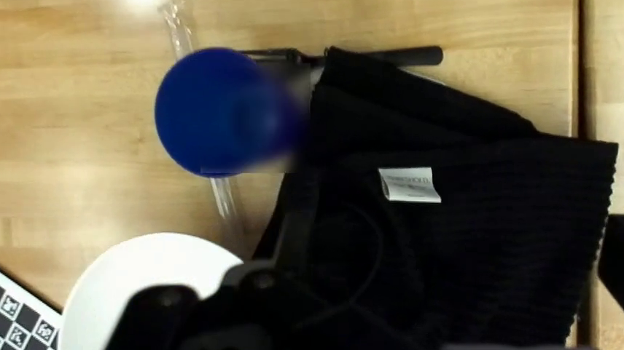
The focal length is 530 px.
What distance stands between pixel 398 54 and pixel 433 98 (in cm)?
4.5

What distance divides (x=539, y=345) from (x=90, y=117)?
40.8 centimetres

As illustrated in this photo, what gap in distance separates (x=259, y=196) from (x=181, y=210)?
0.071 metres

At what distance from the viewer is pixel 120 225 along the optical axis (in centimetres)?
48.0

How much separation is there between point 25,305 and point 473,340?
38.9cm

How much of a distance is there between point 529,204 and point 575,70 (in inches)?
4.18

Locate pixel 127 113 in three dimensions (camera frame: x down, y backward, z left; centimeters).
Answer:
(-5.3, -47.7, 15.7)

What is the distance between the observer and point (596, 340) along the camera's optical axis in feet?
1.197

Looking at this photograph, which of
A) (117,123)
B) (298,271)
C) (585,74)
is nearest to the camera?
(298,271)

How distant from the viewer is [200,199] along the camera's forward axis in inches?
18.02

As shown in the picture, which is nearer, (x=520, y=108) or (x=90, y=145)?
(x=520, y=108)

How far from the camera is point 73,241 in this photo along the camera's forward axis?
49.3 centimetres

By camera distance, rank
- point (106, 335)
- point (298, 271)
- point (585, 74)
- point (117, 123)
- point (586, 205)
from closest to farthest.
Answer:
point (298, 271) < point (586, 205) < point (585, 74) < point (106, 335) < point (117, 123)

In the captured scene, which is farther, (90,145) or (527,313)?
(90,145)

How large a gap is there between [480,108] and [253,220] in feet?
0.657

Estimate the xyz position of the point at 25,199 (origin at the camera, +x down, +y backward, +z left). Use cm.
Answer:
(2.2, -50.7, 25.5)

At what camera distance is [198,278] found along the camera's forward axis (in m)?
0.406

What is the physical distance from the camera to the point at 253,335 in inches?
4.53

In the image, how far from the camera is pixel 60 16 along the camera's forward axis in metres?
0.497

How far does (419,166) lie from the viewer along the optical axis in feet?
1.242

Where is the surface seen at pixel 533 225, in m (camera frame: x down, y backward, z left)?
(0.035, -0.355, -0.153)

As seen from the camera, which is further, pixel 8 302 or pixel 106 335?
pixel 8 302

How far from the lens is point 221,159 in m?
0.349
